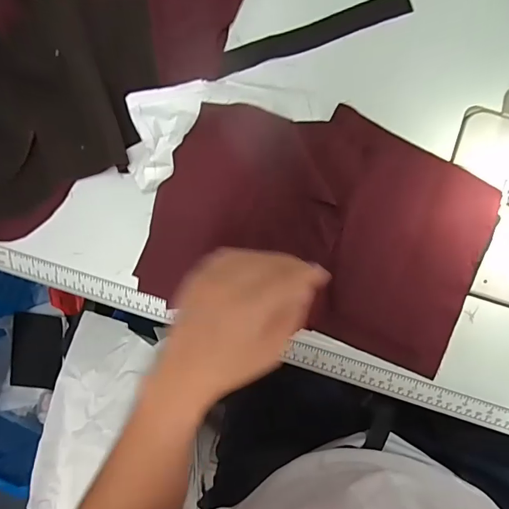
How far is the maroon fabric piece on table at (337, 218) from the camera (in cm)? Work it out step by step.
Opposite edges: (159, 187), (474, 280)
Real span ~ 31.7 cm
Span in pixels = sqrt((474 - 159)**2 + (280 - 187)**2) = 328 px
Focal length ~ 410 px
Depth = focal length * real span / span in pixels = 410 * 31.7 / 328 = 39.6 cm
